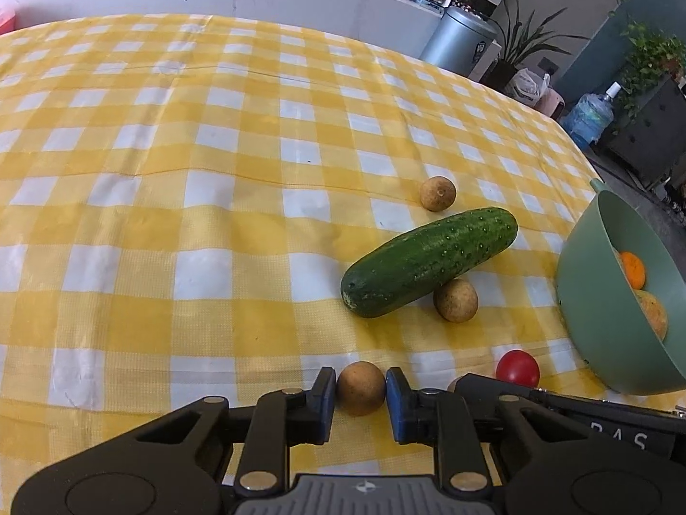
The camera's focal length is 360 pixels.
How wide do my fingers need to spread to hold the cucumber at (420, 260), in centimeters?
3.4 cm
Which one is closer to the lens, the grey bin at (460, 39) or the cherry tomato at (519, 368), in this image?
the cherry tomato
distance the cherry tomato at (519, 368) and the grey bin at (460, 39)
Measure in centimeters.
156.0 cm
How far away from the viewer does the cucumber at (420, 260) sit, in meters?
0.187 m
